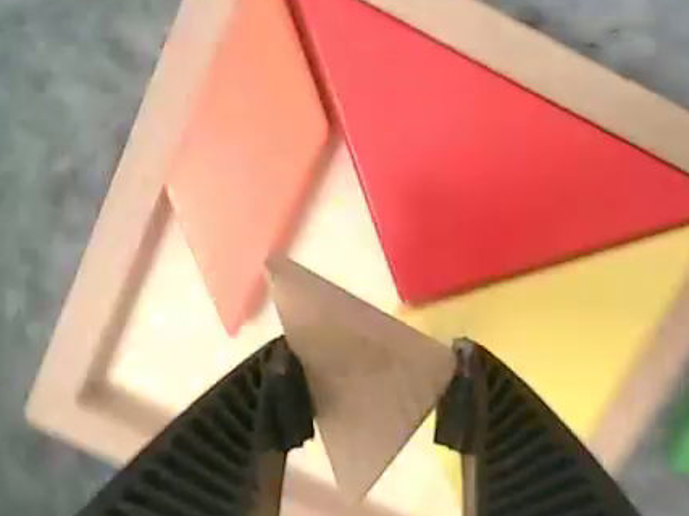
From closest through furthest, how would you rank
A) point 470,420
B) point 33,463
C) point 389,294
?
point 470,420 → point 389,294 → point 33,463

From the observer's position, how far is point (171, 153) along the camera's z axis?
14.9cm

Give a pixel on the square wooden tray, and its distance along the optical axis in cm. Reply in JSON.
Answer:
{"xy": [125, 241], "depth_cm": 15.5}

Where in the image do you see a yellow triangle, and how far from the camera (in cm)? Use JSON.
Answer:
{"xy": [591, 329], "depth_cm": 14.9}

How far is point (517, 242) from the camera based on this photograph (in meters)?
0.145

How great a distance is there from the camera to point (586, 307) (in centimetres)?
14.8

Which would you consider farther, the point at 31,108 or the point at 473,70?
the point at 31,108

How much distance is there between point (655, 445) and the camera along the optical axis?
164 mm

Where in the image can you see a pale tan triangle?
(339,320)

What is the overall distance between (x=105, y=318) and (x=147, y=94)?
0.158ft

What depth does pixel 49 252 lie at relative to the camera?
0.167m

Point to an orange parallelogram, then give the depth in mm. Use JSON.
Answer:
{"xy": [244, 150], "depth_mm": 146}

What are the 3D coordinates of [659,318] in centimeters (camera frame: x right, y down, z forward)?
(6.4, 1.2, 14.7)

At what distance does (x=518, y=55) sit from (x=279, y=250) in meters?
0.062

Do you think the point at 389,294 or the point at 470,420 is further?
the point at 389,294

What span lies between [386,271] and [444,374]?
52 millimetres

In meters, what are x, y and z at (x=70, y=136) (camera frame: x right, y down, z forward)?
(-0.058, -0.026, 0.159)

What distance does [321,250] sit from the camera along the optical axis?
157 millimetres

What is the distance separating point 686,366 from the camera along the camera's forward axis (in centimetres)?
15.8

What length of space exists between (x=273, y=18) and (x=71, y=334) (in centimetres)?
8.0

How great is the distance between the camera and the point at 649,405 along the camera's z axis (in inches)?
6.00

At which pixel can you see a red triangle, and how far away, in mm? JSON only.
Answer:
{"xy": [478, 170], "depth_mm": 142}
